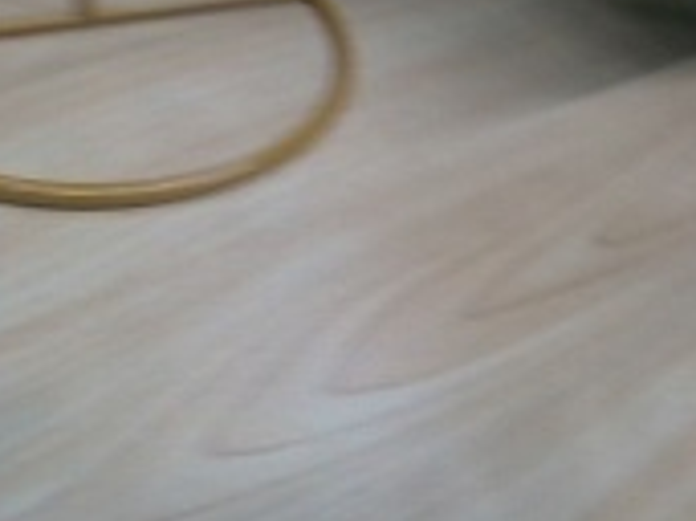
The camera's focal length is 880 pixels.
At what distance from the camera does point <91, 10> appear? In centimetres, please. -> I'd estimate 24.8 cm.
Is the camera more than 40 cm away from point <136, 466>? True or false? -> False.
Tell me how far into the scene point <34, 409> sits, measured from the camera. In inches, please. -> About 6.3 in from the camera.
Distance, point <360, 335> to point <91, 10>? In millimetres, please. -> I'd say 131 mm.
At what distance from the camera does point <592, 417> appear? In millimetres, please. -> Estimated at 188 mm.
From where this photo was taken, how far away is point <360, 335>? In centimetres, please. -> 19.0 cm from the camera.
